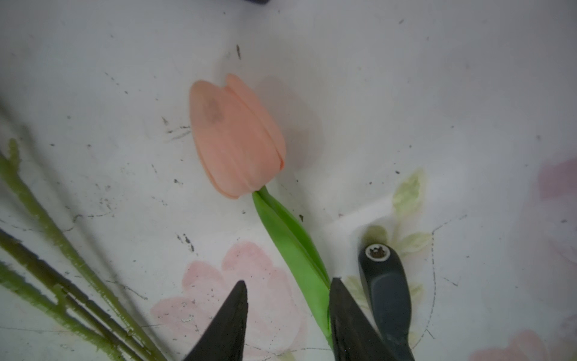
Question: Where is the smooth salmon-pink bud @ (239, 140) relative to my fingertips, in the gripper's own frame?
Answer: 0.018 m left, 0.066 m up, 0.008 m forward

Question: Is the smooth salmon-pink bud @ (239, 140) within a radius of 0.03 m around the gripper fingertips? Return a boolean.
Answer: False

